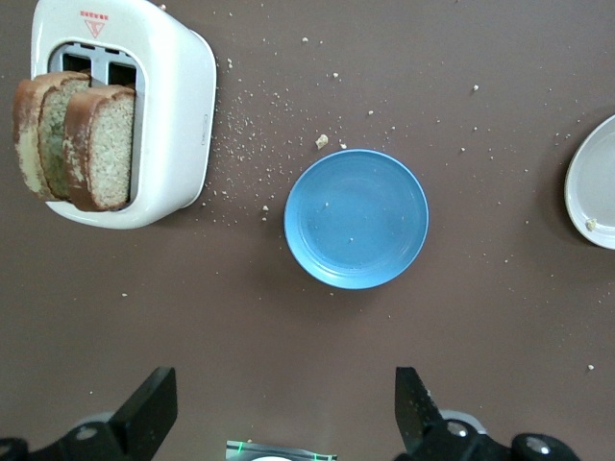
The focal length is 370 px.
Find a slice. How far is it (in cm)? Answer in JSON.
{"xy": [101, 112], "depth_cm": 29.3}
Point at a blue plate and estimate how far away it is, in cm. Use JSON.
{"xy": [357, 215], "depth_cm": 52.6}
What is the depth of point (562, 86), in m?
0.48
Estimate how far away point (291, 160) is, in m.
0.51
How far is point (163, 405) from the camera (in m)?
0.14
